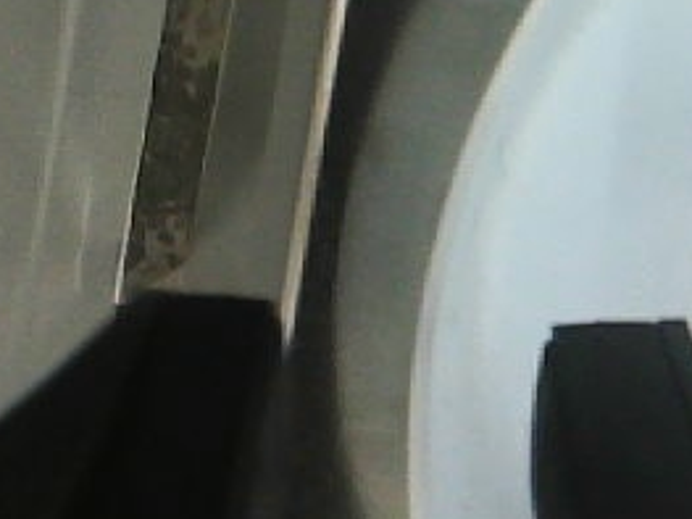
the surface at (x=385, y=354) or the surface at (x=196, y=309) farther away: the surface at (x=385, y=354)
the surface at (x=69, y=72) to the surface at (x=196, y=309) straight line: 80.1 cm
spatial distance the surface at (x=461, y=75) to the surface at (x=501, y=175): 1.3 cm
which nearer the surface at (x=467, y=135) or the surface at (x=69, y=72): the surface at (x=467, y=135)
the surface at (x=501, y=175) depth from viewpoint: 15.1 cm
d(the surface at (x=517, y=143), the surface at (x=467, y=135)): 0.6 cm
the surface at (x=461, y=75) observed depth: 14.8 cm
camera depth of the surface at (x=517, y=143): 15.0 cm
